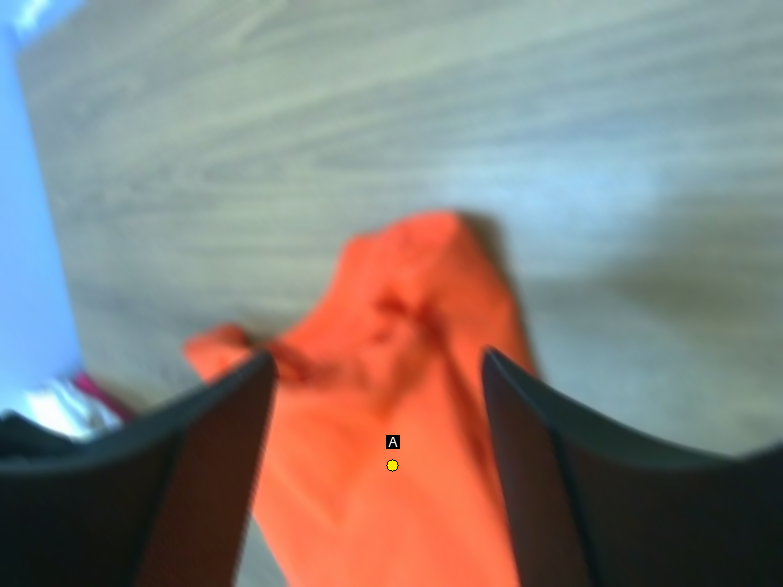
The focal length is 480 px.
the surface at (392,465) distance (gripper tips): 0.10 m
